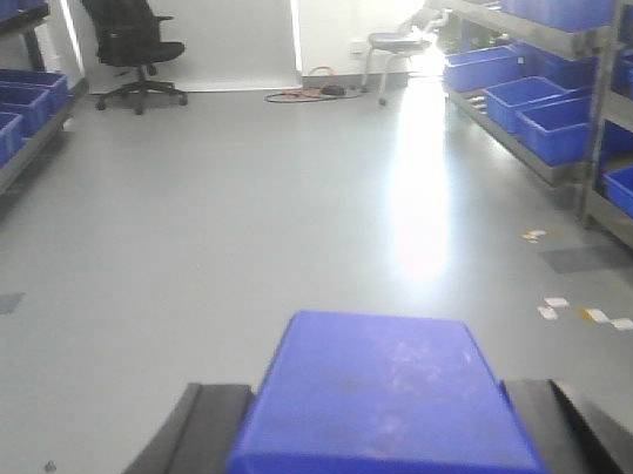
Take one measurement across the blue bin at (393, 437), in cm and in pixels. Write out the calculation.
Physical span: about 4.0 cm
Edge pixels: (237, 437), (526, 437)
Span in pixels = 526 - 237 = 289 px
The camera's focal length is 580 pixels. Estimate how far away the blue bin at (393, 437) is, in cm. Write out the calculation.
Distance = focal length * physical span / span in pixels = 580 * 4.0 / 289 = 8.0 cm
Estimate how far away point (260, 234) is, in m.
2.433
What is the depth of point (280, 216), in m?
2.580
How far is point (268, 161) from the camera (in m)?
3.199
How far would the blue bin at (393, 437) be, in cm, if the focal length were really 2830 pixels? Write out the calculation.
Distance = focal length * physical span / span in pixels = 2830 * 4.0 / 289 = 39.2 cm
